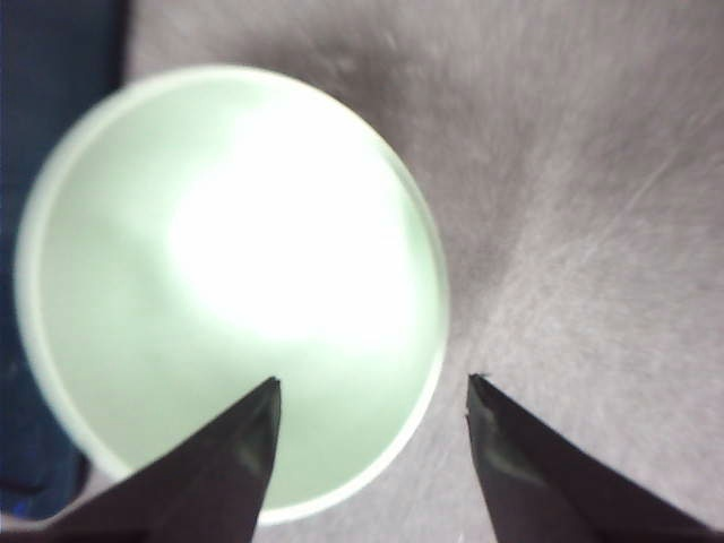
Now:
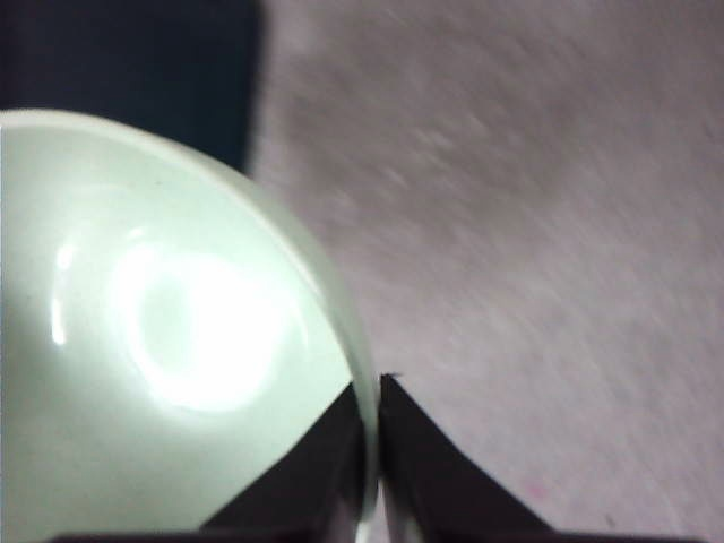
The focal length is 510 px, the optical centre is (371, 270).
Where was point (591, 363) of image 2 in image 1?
[552, 321]
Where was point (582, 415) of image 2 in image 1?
[549, 390]
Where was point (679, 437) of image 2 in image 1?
[677, 407]
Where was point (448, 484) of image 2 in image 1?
on the gripper
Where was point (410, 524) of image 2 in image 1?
on the gripper
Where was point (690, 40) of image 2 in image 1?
out of view
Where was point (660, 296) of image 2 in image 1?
[630, 225]
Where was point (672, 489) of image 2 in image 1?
[676, 476]
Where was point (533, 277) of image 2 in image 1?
[468, 218]
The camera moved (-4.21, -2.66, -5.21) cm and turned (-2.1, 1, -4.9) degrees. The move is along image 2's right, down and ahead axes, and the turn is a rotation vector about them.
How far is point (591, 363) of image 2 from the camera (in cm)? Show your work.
Match in image 1: (552, 321)
Lens distortion: small
Corrected for the turn = (552, 321) rotated by (2.1, -1, 4.9) degrees = (537, 317)
Disparity in x = 537 − 591 = -54 px
Pixels from centre = 537 − 371 = 166 px
Depth = (focal length × move right − pixels from centre × move ahead) ÷ disparity = (510 × (-4.21) − 166 × (-5.21)) ÷ (-54) = (-2147.1 − (-864.86)) ÷ (-54) = -1282.24 ÷ (-54) = 23.7 cm
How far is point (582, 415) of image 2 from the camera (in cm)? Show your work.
Match in image 1: (549, 390)
Lens distortion: small
Corrected for the turn = (549, 390) rotated by (2.1, -1, 4.9) degrees = (528, 384)
Disparity in x = 528 − 582 = -54 px
Pixels from centre = 528 − 371 = 157 px
Depth = (focal length × move right − pixels from centre × move ahead) ÷ disparity = (510 × (-4.21) − 157 × (-5.21)) ÷ (-54) = (-2147.1 − (-817.97)) ÷ (-54) = -1329.13 ÷ (-54) = 24.6 cm
